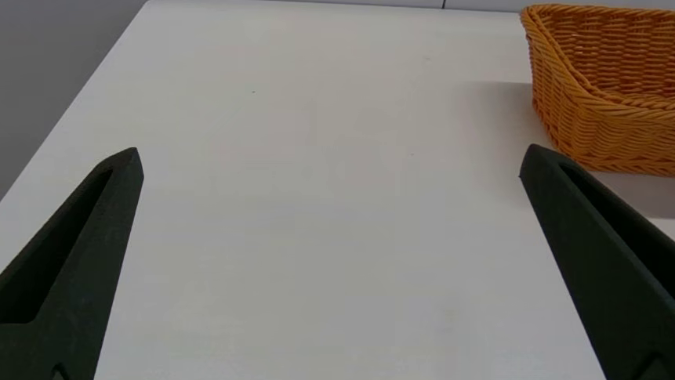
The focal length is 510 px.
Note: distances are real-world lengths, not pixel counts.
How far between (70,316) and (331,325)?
258 millimetres

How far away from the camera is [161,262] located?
1.133 feet

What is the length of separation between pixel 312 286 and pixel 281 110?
8.72 inches

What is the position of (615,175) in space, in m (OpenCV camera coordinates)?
(0.250, -0.014, 0.472)

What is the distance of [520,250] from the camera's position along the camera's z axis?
390 millimetres

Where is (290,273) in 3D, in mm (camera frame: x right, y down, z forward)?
(-33, 58, 351)

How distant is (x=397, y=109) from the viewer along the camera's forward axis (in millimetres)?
526

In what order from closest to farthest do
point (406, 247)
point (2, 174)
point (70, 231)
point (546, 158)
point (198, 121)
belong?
1. point (70, 231)
2. point (546, 158)
3. point (406, 247)
4. point (198, 121)
5. point (2, 174)

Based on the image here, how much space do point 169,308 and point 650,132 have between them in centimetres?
39.4

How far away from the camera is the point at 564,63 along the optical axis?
438mm

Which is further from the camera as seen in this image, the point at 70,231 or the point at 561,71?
the point at 561,71

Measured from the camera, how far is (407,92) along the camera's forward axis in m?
0.553

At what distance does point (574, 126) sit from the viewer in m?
0.435

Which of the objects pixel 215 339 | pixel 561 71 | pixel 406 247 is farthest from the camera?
pixel 561 71

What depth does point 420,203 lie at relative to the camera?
1.379 feet

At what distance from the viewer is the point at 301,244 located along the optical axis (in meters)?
0.373

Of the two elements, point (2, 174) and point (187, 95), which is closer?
point (187, 95)

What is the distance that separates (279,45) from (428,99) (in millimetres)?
196

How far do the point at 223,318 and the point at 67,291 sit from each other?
0.254 m

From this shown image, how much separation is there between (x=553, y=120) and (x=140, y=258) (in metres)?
0.384

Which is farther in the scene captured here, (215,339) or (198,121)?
(198,121)

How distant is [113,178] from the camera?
102 millimetres

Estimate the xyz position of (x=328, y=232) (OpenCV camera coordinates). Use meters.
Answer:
(-0.008, 0.032, 0.384)
